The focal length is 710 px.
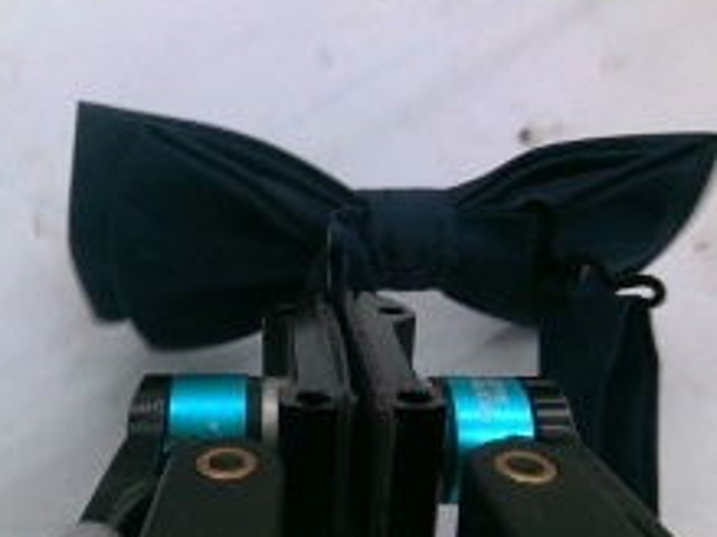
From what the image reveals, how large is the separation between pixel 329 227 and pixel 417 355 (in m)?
0.051

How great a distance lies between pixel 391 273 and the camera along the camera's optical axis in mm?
128

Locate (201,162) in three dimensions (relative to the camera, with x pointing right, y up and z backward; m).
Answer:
(-0.026, 0.018, -0.117)

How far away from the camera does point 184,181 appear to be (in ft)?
0.388

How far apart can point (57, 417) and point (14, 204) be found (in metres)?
0.054

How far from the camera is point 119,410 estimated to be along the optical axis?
142mm

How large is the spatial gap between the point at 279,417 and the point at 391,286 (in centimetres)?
5.6

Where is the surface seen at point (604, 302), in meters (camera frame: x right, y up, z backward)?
(0.042, -0.006, -0.131)

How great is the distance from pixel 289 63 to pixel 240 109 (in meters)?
0.021

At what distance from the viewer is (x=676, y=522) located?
0.504 ft

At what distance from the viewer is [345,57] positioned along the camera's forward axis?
20.0 cm

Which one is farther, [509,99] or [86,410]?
[509,99]

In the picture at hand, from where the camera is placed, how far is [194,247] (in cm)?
12.6

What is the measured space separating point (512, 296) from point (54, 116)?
12.0 centimetres

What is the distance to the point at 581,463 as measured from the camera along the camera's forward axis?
0.262ft

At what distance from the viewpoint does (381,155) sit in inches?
7.32

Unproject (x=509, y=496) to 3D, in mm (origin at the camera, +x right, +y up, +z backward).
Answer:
(14, -22, -69)

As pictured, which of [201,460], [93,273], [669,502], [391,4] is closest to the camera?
[201,460]

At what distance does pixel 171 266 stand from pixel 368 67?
0.096 meters

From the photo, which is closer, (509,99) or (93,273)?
(93,273)

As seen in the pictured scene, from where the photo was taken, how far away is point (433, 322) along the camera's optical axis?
6.51 inches

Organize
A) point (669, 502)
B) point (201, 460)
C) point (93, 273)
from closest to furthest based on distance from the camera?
point (201, 460), point (93, 273), point (669, 502)

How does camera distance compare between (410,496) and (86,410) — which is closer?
(410,496)
